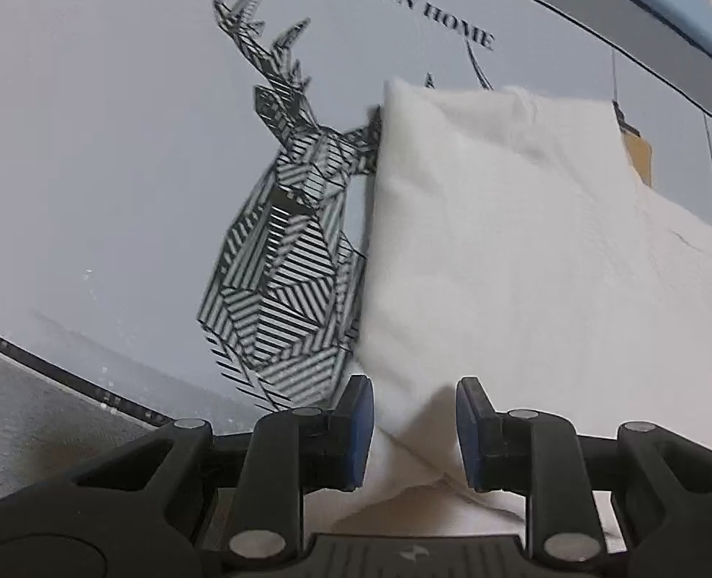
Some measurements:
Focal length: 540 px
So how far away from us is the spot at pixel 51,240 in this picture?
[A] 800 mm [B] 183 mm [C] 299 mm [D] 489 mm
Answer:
[B] 183 mm
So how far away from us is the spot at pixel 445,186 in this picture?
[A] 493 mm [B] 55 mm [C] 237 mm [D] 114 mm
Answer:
[C] 237 mm
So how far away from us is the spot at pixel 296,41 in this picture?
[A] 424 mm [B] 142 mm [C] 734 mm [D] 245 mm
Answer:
[D] 245 mm
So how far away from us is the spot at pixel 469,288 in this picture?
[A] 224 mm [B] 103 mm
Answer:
[A] 224 mm
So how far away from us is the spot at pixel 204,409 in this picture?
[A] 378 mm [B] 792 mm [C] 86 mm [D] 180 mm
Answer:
[D] 180 mm
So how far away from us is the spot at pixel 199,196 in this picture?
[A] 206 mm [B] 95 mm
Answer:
[A] 206 mm
